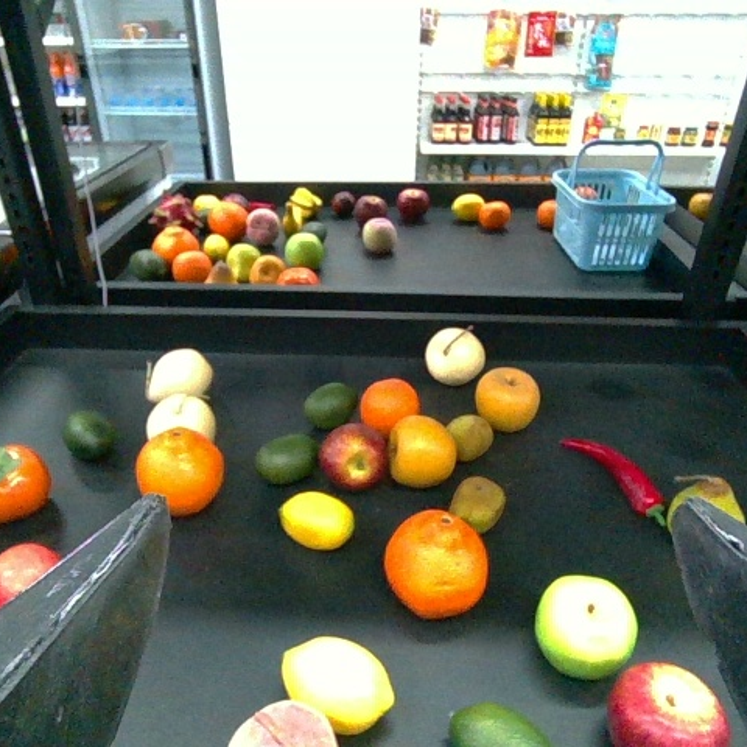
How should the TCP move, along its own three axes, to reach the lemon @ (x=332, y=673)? left by 3.5 centimetres; down by 37.8 centimetres; forward by 23.3 centimetres
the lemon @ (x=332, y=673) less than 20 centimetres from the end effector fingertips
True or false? false
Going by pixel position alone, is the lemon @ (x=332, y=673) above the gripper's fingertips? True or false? false
